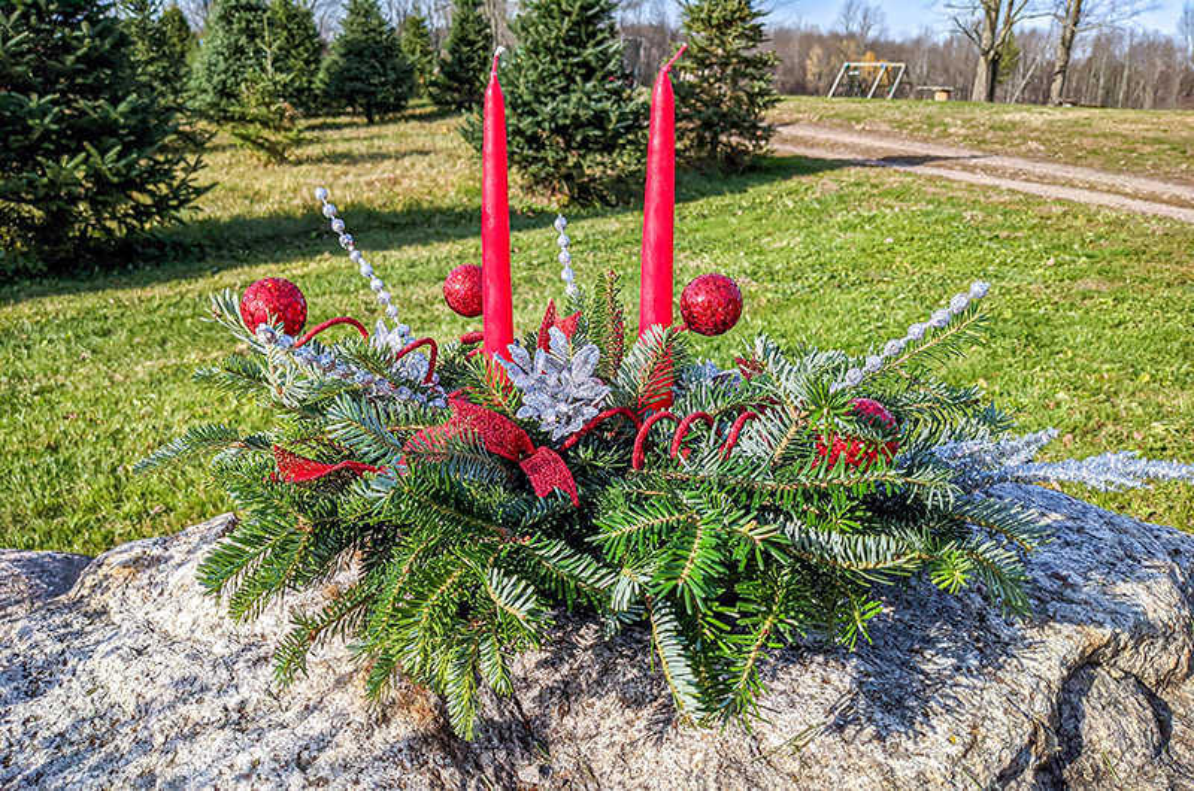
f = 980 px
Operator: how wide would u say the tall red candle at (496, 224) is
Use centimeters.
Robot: approx. 2.0 cm
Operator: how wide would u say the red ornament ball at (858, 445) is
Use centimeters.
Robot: approx. 5.3 cm
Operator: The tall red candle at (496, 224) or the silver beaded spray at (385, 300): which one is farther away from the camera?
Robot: the silver beaded spray
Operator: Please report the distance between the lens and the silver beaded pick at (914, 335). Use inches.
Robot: approx. 26.9 in
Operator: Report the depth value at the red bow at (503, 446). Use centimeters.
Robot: approx. 70.1 cm
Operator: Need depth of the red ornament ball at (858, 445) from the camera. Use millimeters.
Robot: approx. 661 mm
